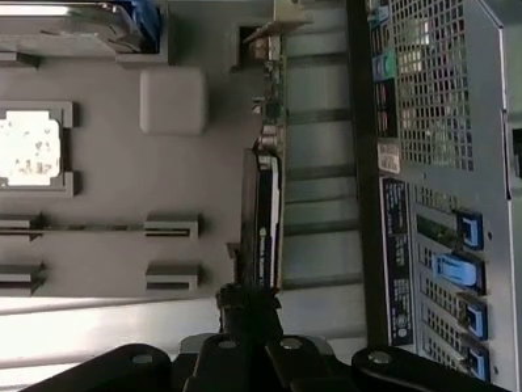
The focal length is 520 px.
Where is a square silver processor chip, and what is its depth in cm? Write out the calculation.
Location: (26, 137)
Edge pixels: (28, 110), (28, 186)
Span in the image = 186 - 110 = 76 px
Physical span ≈ 5.1 cm
Distance from the camera = focal length · physical span / span in the image = 520 · 5.1 / 76 = 34.9 cm
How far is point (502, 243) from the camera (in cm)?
20.8
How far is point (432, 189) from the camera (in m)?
0.272
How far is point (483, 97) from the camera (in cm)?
21.3
